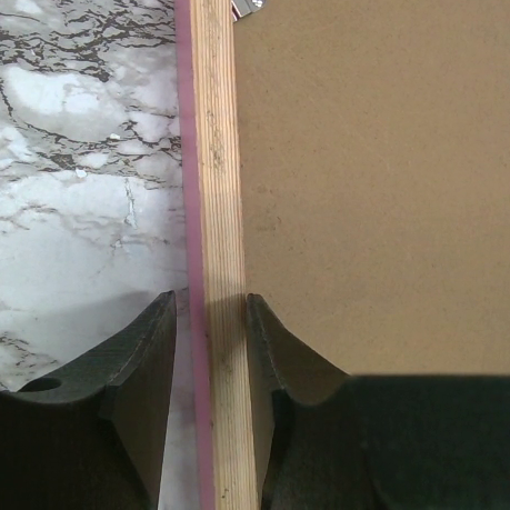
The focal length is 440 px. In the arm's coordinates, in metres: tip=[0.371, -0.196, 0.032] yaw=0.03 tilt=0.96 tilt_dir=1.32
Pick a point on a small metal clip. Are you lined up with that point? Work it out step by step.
Small metal clip: pixel (247, 3)
Spot straight below the gripper: (209, 303)
Offset right in the image ≈ 0.017 m
Offset up in the image ≈ 0.113 m
Image right, in the arm's axes = (cos(yaw), sin(yaw)) = (cos(0.03), sin(0.03)) = (1.000, 0.030)
Image up, in the arm's axes = (-sin(yaw), cos(yaw)) = (-0.030, 1.000)
Move = offset right * image right + offset up * image up = 0.017 * (1.000, 0.030) + 0.113 * (-0.030, 1.000) = (0.014, 0.114) m
Goal = tip + move = (0.371, -0.196) + (0.014, 0.114) = (0.385, -0.082) m
Length of the move = sqrt(0.014^2 + 0.114^2) = 0.115 m
Lined up (within 0.02 m)? 0.115 >= 0.02, so no
